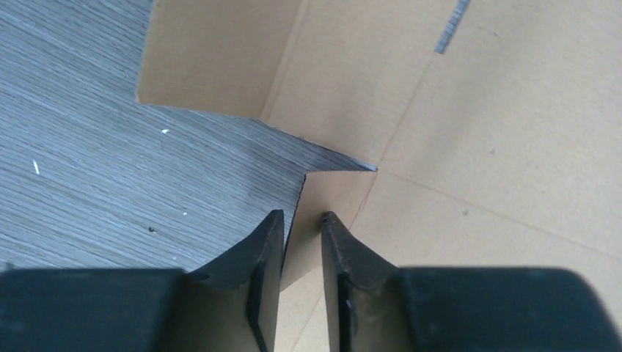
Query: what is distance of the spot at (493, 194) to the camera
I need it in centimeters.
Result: The spot at (493, 194) is at a depth of 17.3 cm.
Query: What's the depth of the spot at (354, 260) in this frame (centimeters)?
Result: The z-distance from the camera to the spot at (354, 260) is 8.7 cm.
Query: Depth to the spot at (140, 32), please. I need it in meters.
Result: The distance from the camera to the spot at (140, 32) is 0.137 m.
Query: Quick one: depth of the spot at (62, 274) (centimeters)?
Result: Along the camera's viewing axis, the spot at (62, 274) is 3.4 cm out.
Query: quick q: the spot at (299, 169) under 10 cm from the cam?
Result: No.
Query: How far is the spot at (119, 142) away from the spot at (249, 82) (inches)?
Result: The Euclidean distance from the spot at (119, 142) to the spot at (249, 82) measures 2.9 in.
